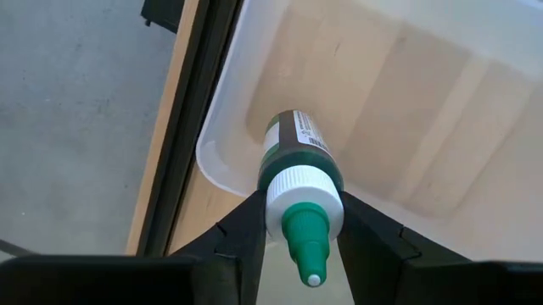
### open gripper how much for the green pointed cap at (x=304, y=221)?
I'd estimate 1.1 cm.

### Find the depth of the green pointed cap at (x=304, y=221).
The depth is 7.8 cm.

